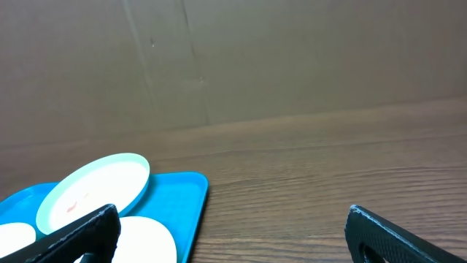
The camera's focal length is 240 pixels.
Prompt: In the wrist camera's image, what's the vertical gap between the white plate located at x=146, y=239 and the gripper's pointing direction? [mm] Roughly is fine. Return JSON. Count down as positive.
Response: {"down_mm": 191}

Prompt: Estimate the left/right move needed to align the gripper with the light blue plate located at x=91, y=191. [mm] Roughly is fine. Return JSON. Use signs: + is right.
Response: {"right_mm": -264}

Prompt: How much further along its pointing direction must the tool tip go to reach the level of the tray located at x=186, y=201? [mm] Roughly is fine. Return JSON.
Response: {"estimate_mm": 230}

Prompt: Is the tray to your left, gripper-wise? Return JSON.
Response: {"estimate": true}

